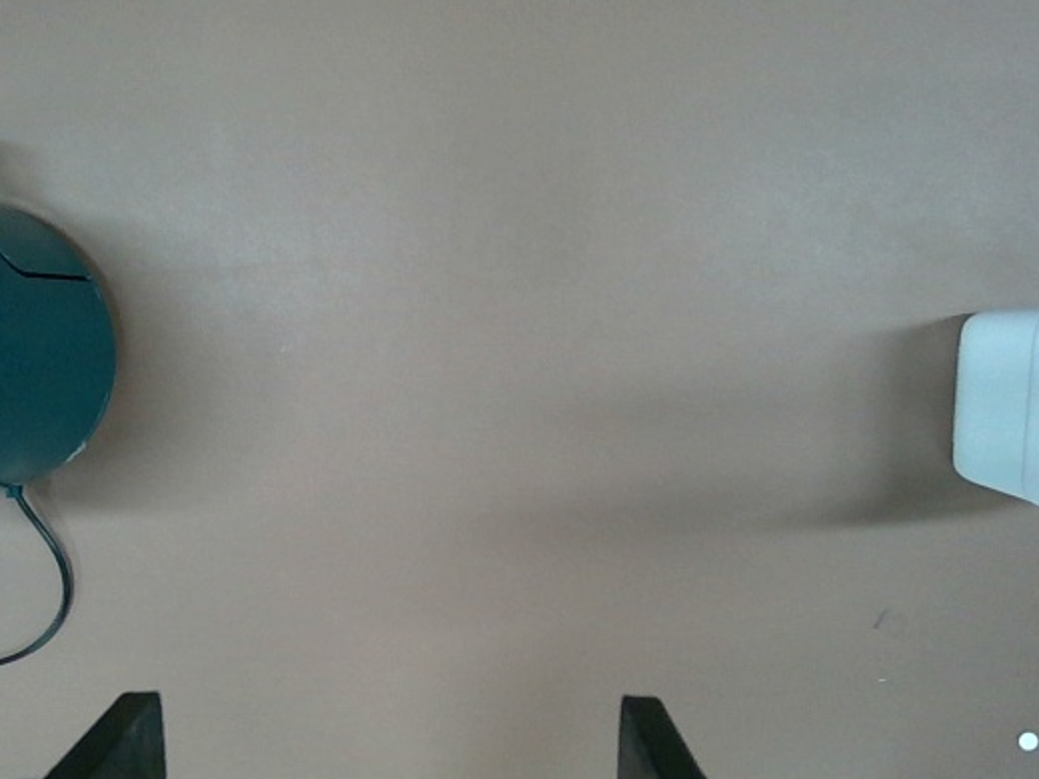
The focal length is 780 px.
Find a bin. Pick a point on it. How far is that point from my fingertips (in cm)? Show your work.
Where the fingertips would meet: pixel (391, 746), depth ≈ 16.4 cm
Bin: pixel (1014, 426), depth ≈ 57.0 cm
Forward = object depth − fingertip depth = 57.0 − 16.4 = 40.6 cm
Right of the fingertips ≈ 43.7 cm
Down from the fingertips ≈ -8.3 cm
Total distance = √(forward² + right² + down²) = √(40.6² + 43.7² + (-8.3)²) = 60.2 cm
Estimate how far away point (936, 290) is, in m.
0.63
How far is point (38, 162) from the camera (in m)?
0.61
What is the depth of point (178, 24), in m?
0.60
